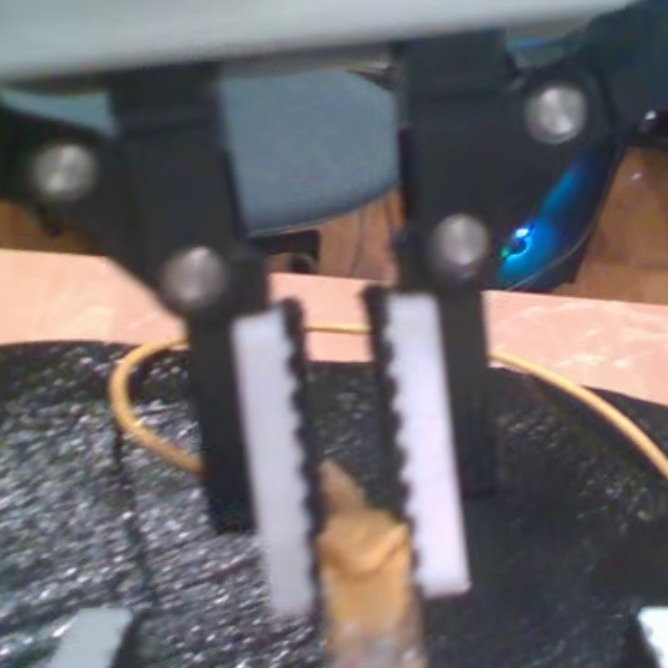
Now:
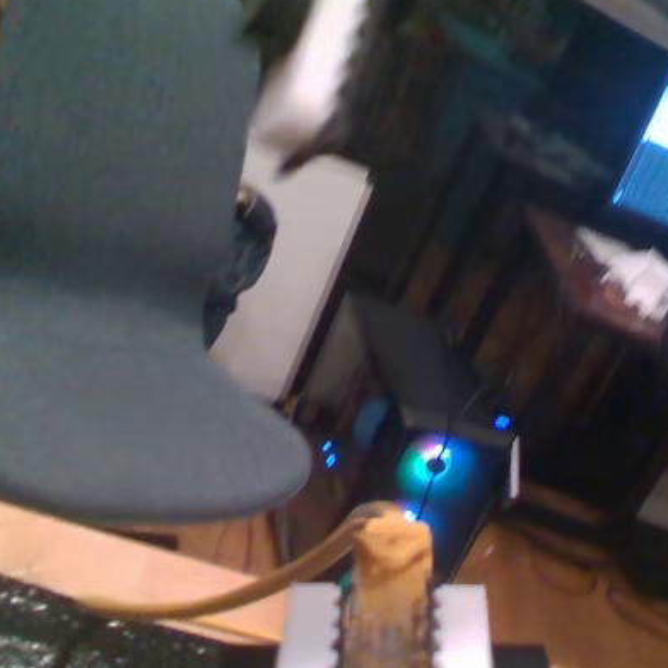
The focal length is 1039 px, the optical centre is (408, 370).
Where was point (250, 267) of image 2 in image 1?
out of view
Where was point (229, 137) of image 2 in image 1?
out of view
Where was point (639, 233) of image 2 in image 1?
out of view
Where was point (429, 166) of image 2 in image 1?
out of view
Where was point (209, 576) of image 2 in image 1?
[323, 289]
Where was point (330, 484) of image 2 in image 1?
hidden
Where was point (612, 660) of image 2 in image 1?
out of view
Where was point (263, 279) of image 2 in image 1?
out of view
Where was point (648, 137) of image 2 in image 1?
out of view
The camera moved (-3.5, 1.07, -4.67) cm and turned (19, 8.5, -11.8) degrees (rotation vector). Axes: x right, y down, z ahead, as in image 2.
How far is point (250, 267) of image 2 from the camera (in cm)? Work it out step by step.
Same point in image 1: out of view, so can't triangulate
Depth by eye ≈ 186.8 cm
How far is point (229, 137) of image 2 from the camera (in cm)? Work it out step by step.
Same point in image 1: out of view, so can't triangulate
Depth by eye ≈ 148.2 cm
